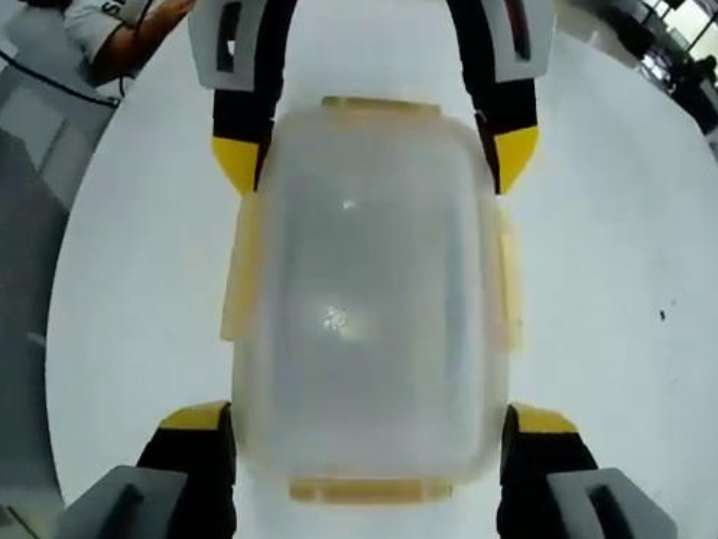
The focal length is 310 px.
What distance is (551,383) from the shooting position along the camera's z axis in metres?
0.17

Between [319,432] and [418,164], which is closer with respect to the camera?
[319,432]

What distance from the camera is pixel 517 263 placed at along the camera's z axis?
194mm

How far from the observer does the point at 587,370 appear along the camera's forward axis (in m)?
0.17

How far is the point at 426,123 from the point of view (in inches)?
5.58

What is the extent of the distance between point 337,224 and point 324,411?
7.5 centimetres

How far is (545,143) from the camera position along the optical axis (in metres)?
0.23

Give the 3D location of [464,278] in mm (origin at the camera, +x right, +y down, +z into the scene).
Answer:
(44, 4, 122)

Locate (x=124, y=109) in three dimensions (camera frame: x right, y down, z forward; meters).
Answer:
(-0.264, -0.182, 0.234)

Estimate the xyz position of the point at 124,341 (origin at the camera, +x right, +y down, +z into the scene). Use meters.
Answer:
(-0.168, 0.051, 0.168)

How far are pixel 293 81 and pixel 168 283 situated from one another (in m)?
0.20

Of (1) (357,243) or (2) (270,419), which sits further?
(1) (357,243)

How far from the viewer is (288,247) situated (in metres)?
0.12

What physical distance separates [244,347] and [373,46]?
307mm

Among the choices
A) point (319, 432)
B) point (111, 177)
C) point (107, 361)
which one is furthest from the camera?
point (111, 177)

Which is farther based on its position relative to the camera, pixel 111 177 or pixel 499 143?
pixel 111 177

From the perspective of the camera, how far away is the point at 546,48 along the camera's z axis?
0.216 feet

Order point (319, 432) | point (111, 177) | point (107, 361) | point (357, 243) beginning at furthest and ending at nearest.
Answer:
point (111, 177) > point (107, 361) > point (357, 243) > point (319, 432)

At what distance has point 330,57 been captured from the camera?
250mm

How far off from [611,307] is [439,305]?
19.1 centimetres

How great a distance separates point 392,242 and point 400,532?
180mm

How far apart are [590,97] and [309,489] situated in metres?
0.48

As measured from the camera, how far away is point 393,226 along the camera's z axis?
0.417 feet
